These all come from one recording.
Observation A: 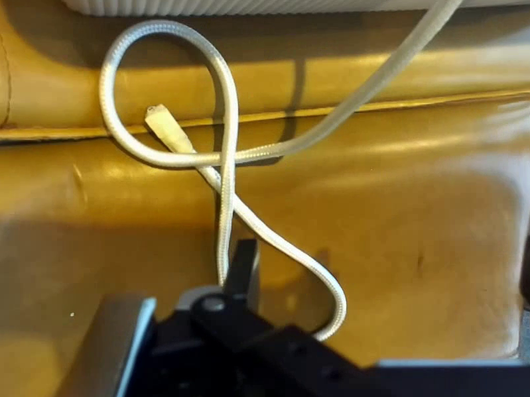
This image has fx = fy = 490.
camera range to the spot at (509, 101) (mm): 340
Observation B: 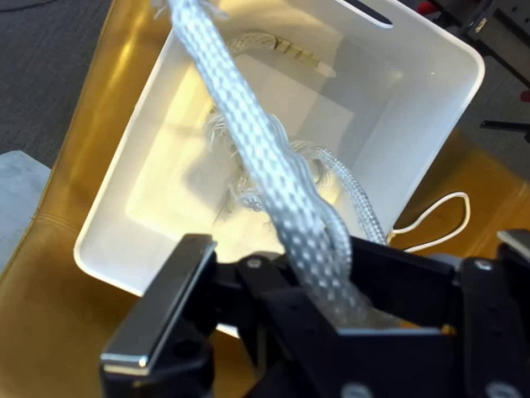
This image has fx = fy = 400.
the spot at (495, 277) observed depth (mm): 115
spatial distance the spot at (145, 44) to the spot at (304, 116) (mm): 228
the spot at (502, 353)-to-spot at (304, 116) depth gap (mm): 474
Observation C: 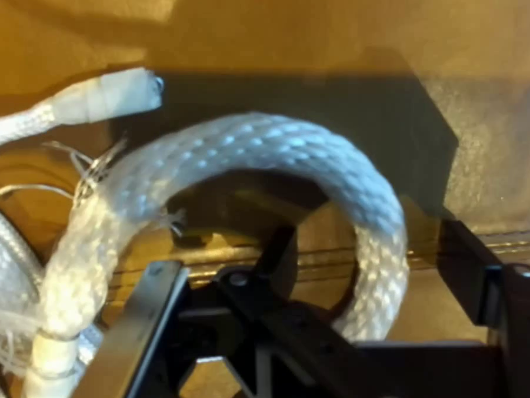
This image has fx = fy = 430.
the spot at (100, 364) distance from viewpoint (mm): 88
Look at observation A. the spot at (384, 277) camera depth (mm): 338
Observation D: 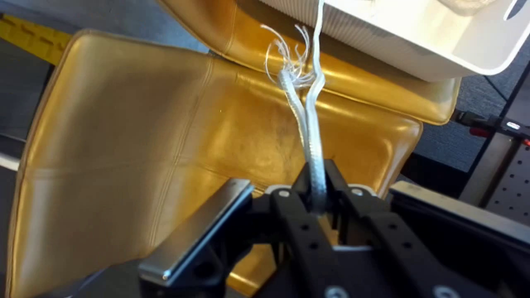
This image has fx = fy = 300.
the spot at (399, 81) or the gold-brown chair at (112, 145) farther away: spot at (399, 81)
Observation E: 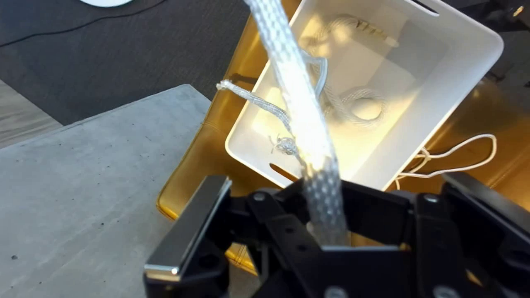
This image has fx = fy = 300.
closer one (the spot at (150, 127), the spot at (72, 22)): spot at (150, 127)
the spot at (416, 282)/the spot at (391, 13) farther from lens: spot at (391, 13)
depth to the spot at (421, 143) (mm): 498
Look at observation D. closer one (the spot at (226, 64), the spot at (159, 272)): spot at (159, 272)
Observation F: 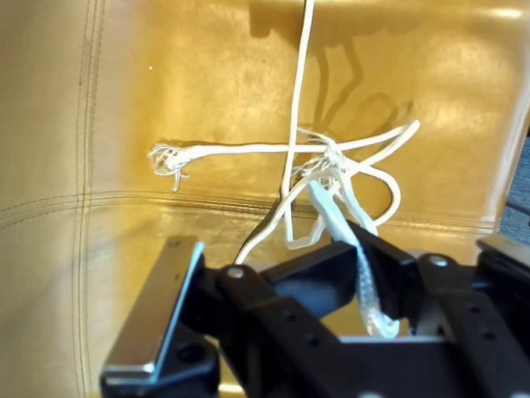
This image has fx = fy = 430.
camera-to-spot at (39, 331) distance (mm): 357
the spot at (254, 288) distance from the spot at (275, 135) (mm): 285
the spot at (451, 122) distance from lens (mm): 385
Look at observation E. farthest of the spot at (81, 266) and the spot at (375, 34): spot at (375, 34)
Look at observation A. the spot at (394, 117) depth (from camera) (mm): 316
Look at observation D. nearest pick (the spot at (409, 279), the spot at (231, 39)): spot at (409, 279)
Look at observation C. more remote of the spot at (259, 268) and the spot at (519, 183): spot at (519, 183)
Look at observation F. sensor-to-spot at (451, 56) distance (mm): 367
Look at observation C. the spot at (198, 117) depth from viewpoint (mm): 137
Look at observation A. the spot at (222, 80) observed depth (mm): 264
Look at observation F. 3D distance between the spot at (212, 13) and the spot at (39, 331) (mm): 300
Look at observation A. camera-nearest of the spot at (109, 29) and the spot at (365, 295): spot at (109, 29)
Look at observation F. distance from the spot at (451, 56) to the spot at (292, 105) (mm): 143
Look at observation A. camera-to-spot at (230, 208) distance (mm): 277
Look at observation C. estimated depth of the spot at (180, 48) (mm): 129
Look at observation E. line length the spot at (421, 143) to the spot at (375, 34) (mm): 245
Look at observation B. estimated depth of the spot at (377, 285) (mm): 144
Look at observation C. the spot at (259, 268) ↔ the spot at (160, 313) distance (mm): 35
